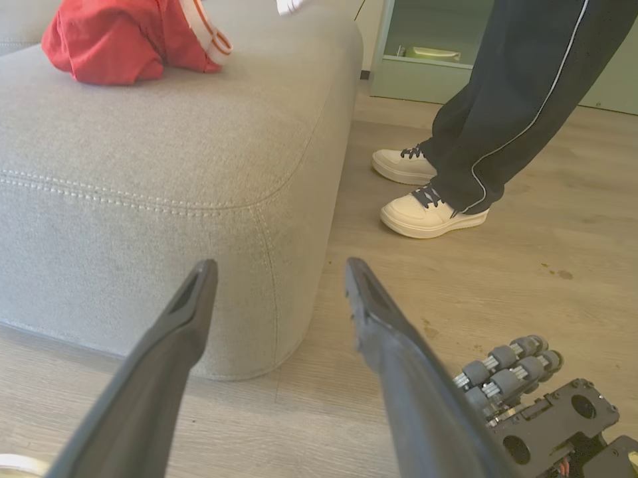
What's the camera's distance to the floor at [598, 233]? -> 90.7 centimetres
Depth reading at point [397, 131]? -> 123.7 centimetres
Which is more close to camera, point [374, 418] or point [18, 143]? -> Point [18, 143]
